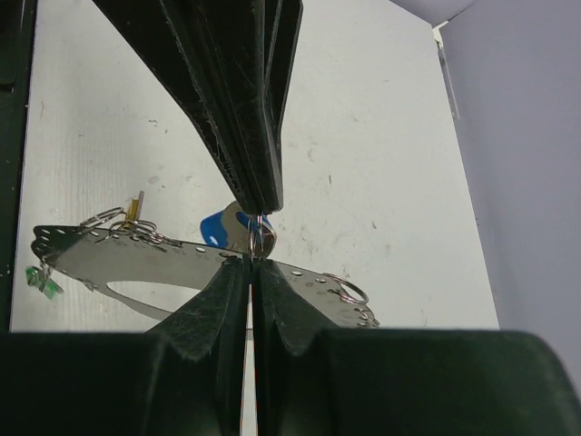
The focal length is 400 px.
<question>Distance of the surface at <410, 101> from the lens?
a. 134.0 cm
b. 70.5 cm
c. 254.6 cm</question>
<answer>b.</answer>
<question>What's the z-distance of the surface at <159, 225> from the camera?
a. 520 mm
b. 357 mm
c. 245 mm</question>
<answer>b.</answer>
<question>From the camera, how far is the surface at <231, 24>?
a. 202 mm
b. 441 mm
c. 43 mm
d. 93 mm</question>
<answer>d.</answer>
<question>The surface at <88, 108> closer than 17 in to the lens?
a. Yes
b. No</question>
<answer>a.</answer>
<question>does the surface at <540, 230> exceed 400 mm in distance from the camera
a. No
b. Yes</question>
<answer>b.</answer>
